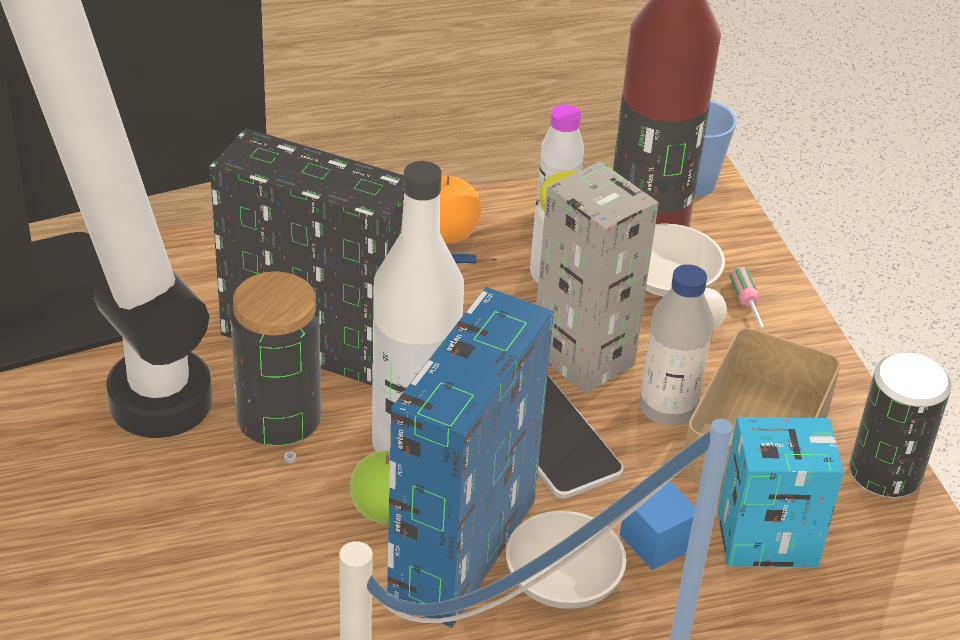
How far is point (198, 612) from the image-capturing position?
1.425 meters

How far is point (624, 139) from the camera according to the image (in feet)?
5.761

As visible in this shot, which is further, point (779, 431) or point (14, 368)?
point (14, 368)

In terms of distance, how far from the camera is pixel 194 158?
5.465 feet

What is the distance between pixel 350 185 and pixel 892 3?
280.0 cm

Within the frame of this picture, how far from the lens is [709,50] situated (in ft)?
5.487

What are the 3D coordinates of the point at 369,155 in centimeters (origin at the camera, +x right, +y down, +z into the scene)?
(-13.3, -19.8, 210.4)

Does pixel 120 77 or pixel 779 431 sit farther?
pixel 120 77

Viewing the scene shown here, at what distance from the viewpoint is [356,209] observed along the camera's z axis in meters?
1.506

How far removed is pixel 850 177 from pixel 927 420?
2.096m

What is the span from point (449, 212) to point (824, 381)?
408 millimetres

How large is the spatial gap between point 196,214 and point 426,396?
85.9 cm

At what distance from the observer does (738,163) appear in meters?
3.540

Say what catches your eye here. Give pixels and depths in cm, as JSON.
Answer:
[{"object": "jar", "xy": [276, 358], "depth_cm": 149.2}, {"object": "cube", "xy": [660, 527], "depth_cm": 145.8}]

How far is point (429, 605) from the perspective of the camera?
3.956ft

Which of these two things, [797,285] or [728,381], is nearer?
[728,381]

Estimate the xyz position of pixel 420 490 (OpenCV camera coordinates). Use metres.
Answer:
(-0.046, 0.131, 1.338)

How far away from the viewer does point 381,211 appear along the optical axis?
1505 mm
